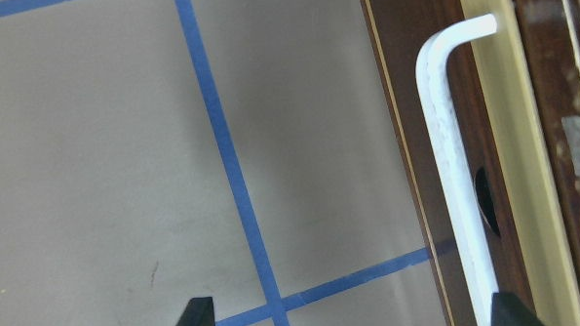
To line up with the white handle near column 432, row 81, the gripper must shift right.
Depth-wise, along the approach, the white handle near column 432, row 81 lies in front of the fingers by 1.9 cm.
